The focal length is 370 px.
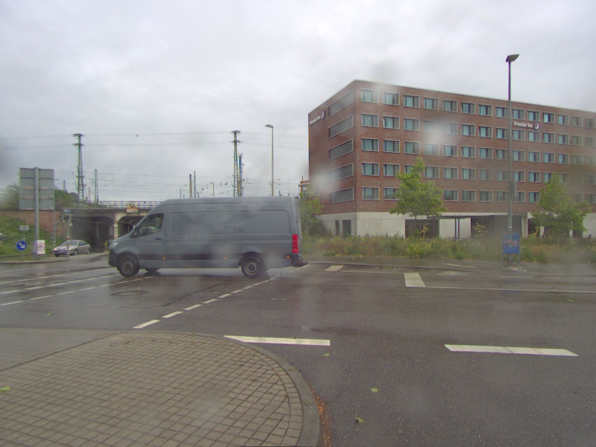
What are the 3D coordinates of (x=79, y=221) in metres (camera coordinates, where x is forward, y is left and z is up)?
(58.87, 36.16, 0.37)

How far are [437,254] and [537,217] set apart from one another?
46.3ft

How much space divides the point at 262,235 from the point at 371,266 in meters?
4.54

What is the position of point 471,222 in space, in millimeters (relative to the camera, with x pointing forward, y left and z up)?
(48465, -22137, 170)

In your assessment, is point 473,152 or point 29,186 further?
point 473,152

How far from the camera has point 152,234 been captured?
39.9ft

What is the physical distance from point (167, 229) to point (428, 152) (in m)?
46.3

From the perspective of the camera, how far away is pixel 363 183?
47.6m

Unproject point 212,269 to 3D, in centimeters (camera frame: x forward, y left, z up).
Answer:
(1221, 288, -148)

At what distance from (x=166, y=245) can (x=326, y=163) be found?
43.6 m

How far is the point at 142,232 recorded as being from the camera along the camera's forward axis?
1221 centimetres

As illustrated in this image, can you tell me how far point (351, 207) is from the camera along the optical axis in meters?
48.0

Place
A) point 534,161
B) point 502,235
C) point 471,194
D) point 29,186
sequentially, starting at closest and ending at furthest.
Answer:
point 502,235, point 29,186, point 471,194, point 534,161

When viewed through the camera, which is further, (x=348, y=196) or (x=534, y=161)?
(x=534, y=161)

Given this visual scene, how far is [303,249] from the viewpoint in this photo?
462 inches

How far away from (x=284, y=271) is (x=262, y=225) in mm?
1578

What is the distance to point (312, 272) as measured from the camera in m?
11.8

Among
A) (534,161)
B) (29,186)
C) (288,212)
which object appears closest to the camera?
(288,212)

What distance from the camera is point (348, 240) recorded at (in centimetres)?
2131

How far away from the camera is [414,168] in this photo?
85.5 ft

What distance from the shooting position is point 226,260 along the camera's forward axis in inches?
472

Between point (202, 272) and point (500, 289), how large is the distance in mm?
13192

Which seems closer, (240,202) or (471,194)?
(240,202)
